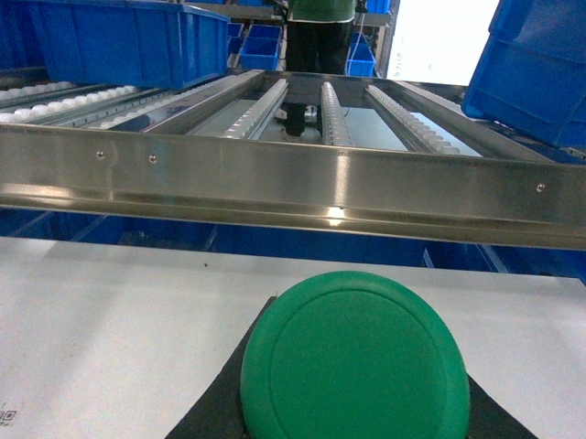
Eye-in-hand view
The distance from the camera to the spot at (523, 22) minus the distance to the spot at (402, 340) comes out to 411 mm.
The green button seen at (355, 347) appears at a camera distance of 65 mm.
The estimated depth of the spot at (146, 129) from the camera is 394 mm.
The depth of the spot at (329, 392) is 62 mm.
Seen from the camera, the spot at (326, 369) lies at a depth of 63 mm.
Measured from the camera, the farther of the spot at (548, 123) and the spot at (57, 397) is the spot at (548, 123).
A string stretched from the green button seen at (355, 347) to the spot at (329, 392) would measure 9 mm.
